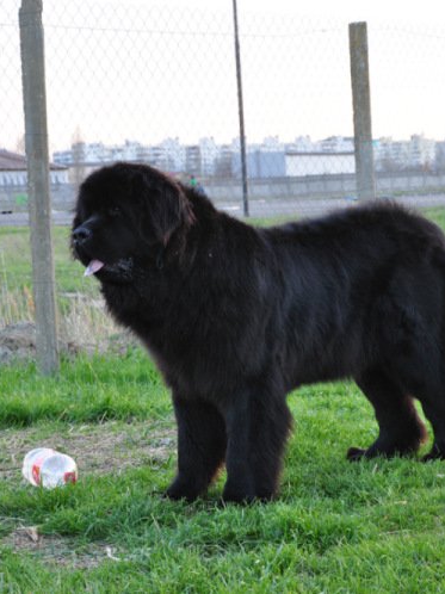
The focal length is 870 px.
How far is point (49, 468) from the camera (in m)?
4.559
